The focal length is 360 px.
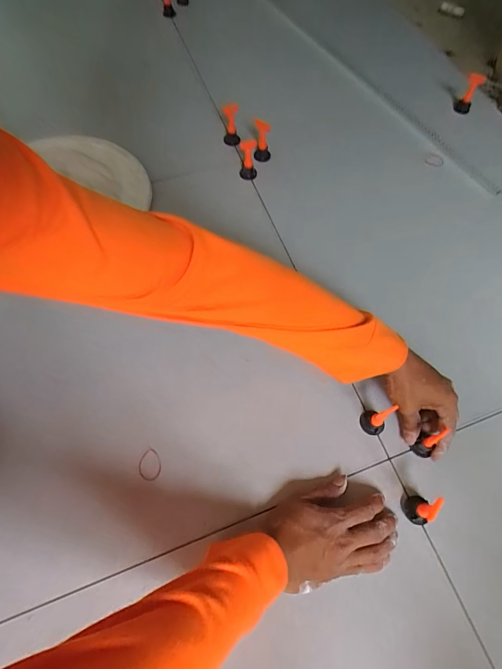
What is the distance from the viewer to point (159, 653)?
0.25 m

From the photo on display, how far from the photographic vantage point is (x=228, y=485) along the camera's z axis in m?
0.46

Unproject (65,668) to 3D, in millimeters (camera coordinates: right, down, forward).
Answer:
(-118, 213, 228)

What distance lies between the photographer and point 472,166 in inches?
28.36

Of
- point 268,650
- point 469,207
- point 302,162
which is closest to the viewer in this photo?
point 268,650

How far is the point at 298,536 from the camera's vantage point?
0.40 m

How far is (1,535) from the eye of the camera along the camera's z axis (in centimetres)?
44.2

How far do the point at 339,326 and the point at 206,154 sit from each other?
1.832 feet

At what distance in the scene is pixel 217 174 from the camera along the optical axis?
0.76 m

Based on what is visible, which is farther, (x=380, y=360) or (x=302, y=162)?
(x=302, y=162)

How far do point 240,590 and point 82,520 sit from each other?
0.760 feet

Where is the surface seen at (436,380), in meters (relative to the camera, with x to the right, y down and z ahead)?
(0.235, 0.058, 0.443)

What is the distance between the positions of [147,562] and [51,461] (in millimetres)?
176

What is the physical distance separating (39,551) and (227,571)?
0.828 ft

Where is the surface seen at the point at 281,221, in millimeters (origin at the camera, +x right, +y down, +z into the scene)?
(72, -260, 829)

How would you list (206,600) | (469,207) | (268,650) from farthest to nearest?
(469,207) → (268,650) → (206,600)

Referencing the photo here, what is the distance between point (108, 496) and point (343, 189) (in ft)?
2.55

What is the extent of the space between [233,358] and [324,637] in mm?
349

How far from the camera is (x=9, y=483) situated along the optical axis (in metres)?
0.46

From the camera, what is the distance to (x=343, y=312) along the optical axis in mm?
404

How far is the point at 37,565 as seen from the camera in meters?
0.43

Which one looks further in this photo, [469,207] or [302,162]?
[302,162]

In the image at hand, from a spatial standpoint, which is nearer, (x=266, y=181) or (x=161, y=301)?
(x=161, y=301)
